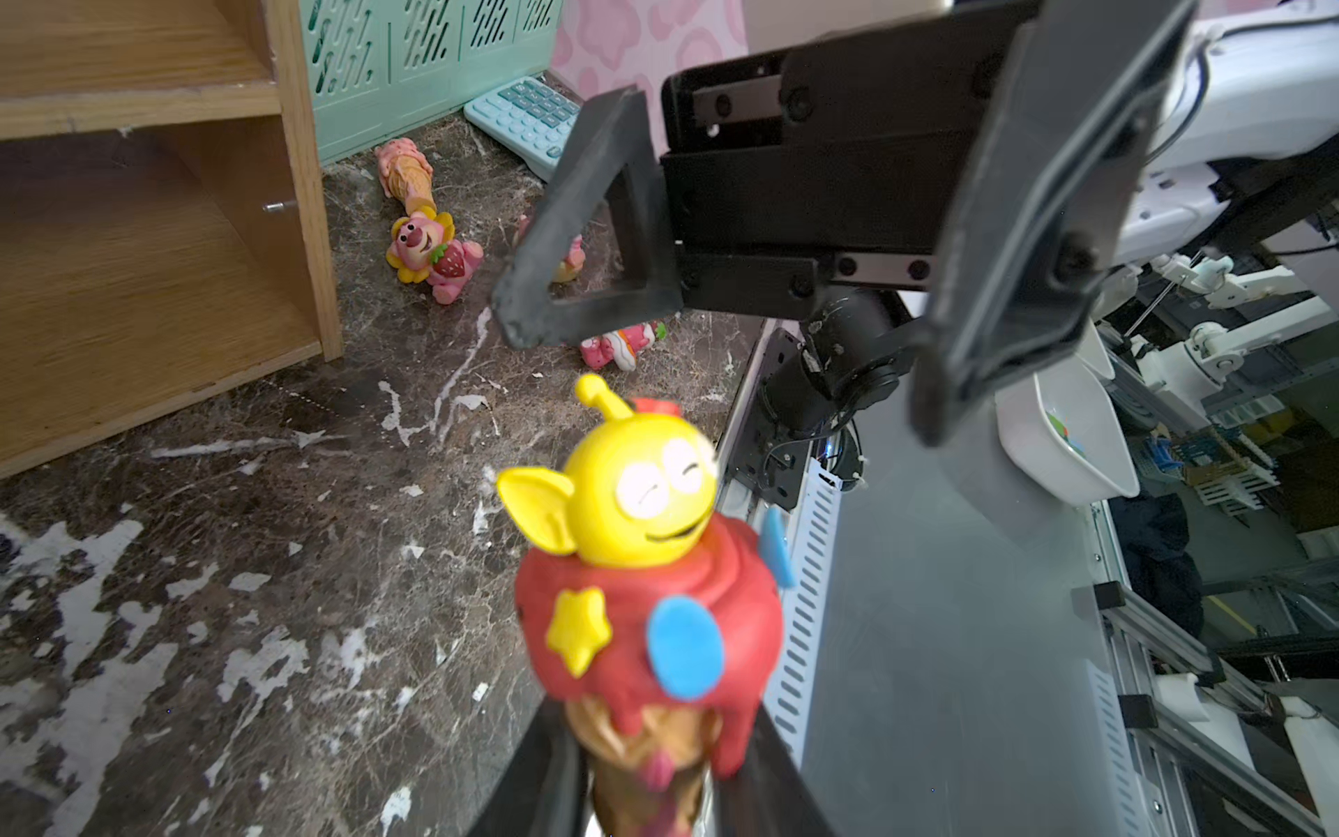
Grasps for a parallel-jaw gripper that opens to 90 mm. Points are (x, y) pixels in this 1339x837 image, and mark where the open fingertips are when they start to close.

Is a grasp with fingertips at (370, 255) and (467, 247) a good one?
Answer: Yes

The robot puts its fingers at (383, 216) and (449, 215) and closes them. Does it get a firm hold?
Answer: Yes

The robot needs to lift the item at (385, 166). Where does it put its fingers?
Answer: [[364, 266], [473, 237]]

